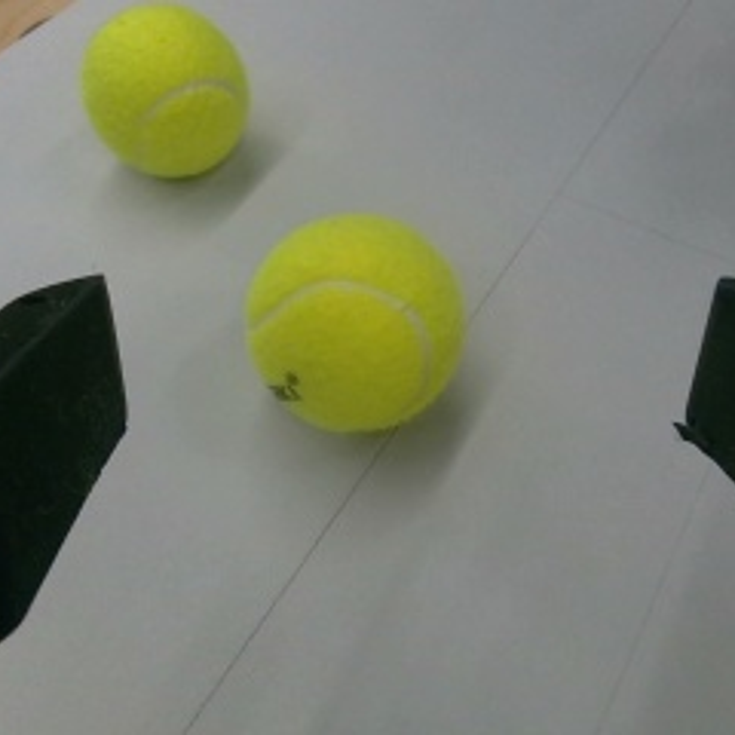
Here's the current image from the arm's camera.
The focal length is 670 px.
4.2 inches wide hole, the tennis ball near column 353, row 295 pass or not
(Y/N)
Y
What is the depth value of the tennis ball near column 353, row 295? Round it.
About 7 inches
